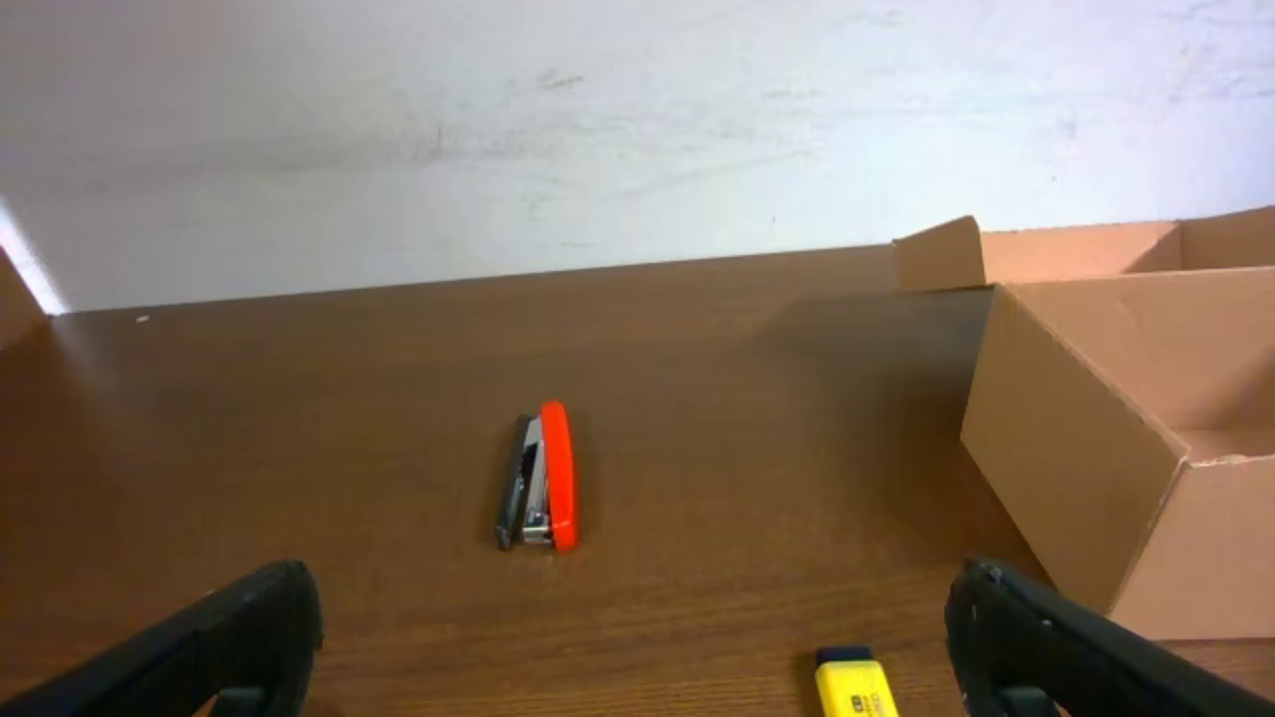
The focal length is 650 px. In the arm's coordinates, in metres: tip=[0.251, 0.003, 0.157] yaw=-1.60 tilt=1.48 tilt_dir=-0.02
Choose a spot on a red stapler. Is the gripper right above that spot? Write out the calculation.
Red stapler: pixel (538, 500)
Spot straight below the gripper: below the picture
Offset right in the picture ≈ -0.063 m
Offset up in the picture ≈ 0.185 m
Picture right, in the arm's axes = (cos(yaw), sin(yaw)) = (cos(-1.60), sin(-1.60)) = (-0.029, -1.000)
Picture up, in the arm's axes = (-sin(yaw), cos(yaw)) = (1.000, -0.029)
Move = offset right × picture right + offset up × picture up = -0.063 × (-0.029, -1.000) + 0.185 × (1.000, -0.029) = (0.187, 0.058) m
New position = tip + move = (0.251, 0.003) + (0.187, 0.058) = (0.438, 0.061) m
Distance to move = √(0.187² + 0.058²) = 0.196 m
Lined up (within 0.02 m)? 0.196 ≥ 0.02, so no
